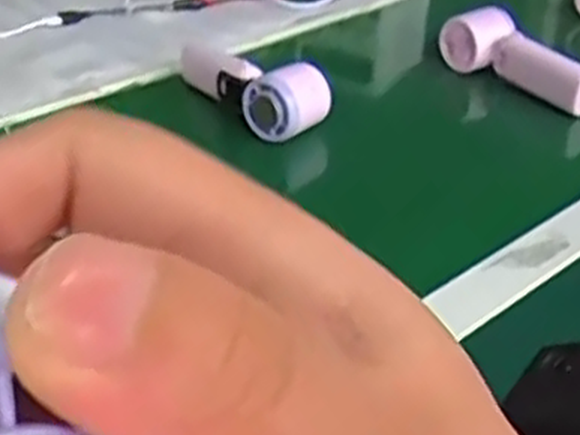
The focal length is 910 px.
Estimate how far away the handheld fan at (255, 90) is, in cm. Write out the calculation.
Opposite edges: (181, 76), (332, 99)
True size ≈ 13.6 cm
Apparent size = √((332 − 181)² + (99 − 76)²) = 153 px
Distance = focal length × true size / apparent size = 910 × 13.6 / 153 = 80.9 cm
